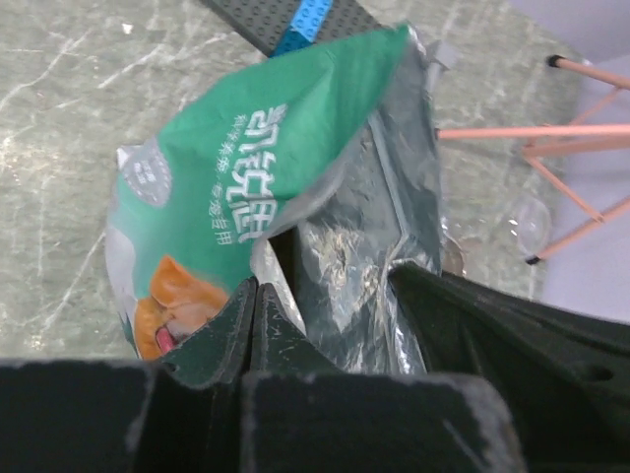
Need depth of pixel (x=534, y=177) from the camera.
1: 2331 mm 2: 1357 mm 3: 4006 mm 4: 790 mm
4

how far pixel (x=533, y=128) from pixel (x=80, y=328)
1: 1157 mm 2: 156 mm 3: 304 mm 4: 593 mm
4

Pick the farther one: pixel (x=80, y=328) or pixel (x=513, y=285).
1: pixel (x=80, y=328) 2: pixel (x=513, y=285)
2

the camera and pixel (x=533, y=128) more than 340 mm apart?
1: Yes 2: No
1

